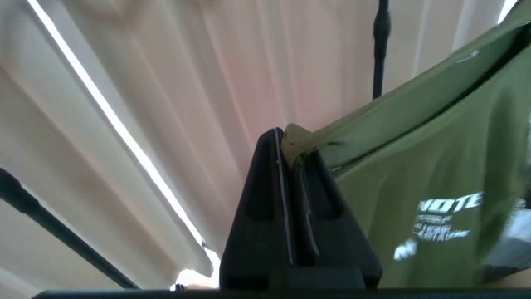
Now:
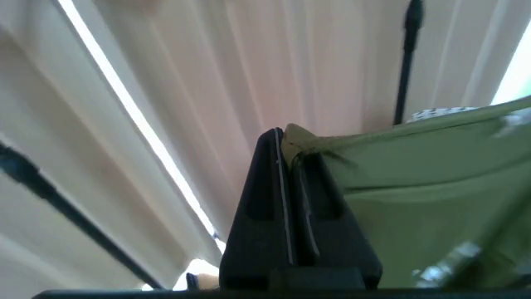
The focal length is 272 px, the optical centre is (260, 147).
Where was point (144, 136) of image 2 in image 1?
[129, 149]
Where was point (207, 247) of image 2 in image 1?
[197, 256]
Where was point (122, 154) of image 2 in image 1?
[107, 167]
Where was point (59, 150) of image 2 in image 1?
[42, 166]
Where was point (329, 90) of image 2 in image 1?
[309, 98]
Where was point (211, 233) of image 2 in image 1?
[200, 243]
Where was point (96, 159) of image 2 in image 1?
[81, 173]
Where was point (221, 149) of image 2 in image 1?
[206, 158]
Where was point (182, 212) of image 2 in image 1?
[169, 222]
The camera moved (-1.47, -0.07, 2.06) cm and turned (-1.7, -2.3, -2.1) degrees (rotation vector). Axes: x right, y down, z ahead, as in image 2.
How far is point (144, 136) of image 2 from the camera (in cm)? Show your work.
In image 1: (129, 149)
Lens distortion: small
With the camera's turn undone = (129, 149) rotated by (1.7, 2.3, 2.1) degrees = (142, 136)
Parallax in x = 142 - 144 = -2 px, too small to triangulate
Depth ≈ 62.5 cm
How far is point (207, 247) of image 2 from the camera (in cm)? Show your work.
In image 1: (197, 256)
Lens distortion: small
With the camera's turn undone = (197, 256) rotated by (1.7, 2.3, 2.1) degrees = (205, 244)
Parallax in y = 244 - 247 = -3 px, too small to triangulate
Depth ≈ 97.4 cm
